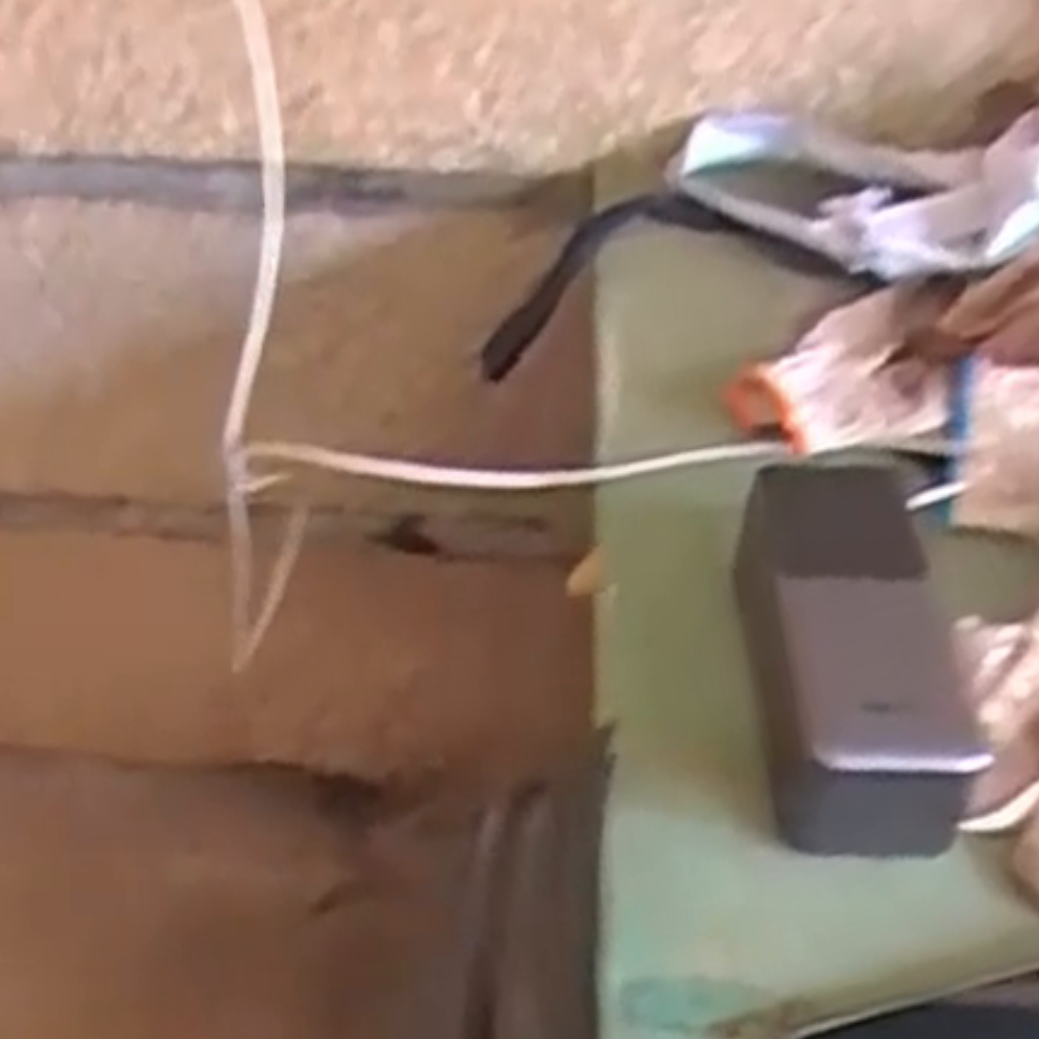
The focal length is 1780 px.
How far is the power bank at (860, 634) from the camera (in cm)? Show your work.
Edges: (825, 464), (895, 856)
True size ≈ 12.6 cm
Apparent size = √((895 - 825)² + (856 - 464)²) = 398 px
Distance = focal length · true size / apparent size = 1780 · 12.6 / 398 = 56.4 cm
